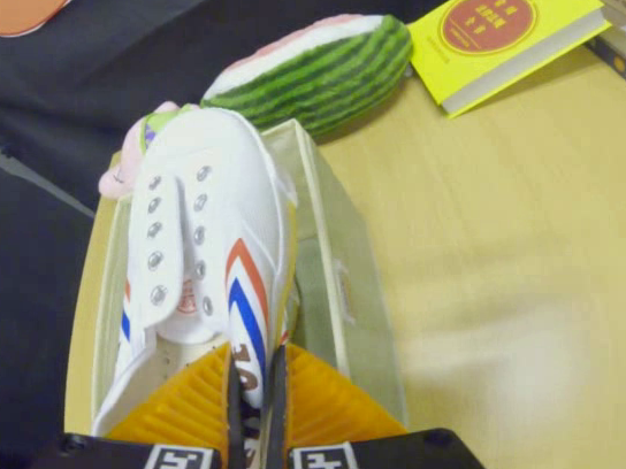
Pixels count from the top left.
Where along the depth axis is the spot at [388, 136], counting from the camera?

roughly 35.1 cm

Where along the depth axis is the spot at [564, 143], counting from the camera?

roughly 26.0 cm

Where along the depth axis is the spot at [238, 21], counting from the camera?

roughly 54.6 cm

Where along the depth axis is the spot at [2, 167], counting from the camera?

roughly 75.6 cm

